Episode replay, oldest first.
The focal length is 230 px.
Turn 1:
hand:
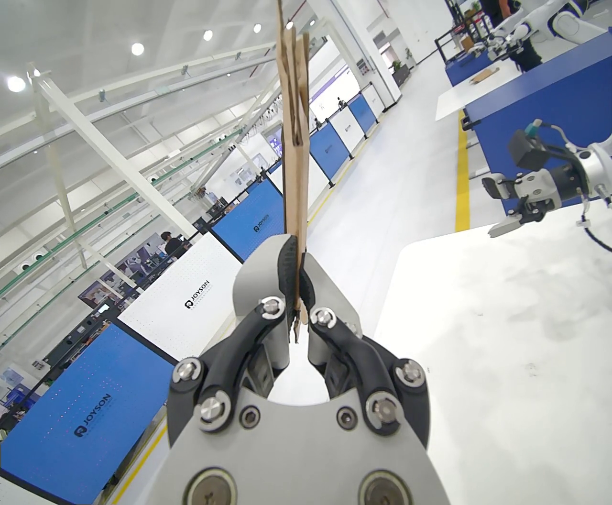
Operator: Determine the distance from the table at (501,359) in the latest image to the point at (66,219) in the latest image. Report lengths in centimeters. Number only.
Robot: 596
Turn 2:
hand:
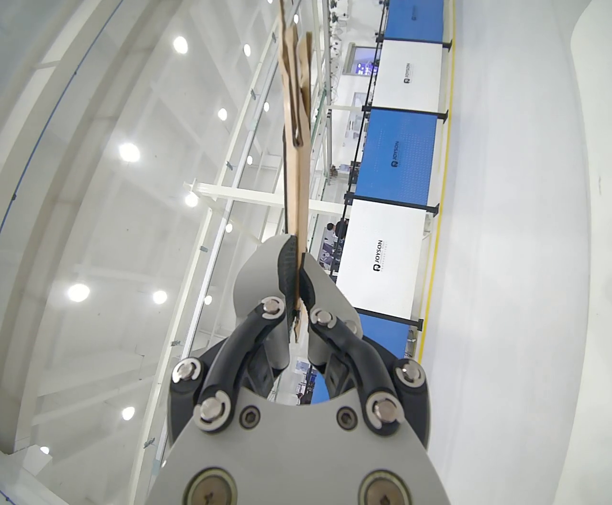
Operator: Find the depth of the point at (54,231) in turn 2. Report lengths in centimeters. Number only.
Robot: 317
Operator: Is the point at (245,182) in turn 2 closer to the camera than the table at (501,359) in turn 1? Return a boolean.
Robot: False
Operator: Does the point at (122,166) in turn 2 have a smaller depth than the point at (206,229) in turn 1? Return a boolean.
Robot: False
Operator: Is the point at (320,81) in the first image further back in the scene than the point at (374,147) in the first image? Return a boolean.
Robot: True
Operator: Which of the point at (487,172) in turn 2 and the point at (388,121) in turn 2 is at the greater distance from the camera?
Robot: point at (388,121) in turn 2
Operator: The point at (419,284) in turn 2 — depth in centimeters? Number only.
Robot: 258
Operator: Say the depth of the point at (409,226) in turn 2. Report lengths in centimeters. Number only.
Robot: 273
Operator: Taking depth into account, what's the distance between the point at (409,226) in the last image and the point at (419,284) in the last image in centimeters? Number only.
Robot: 71
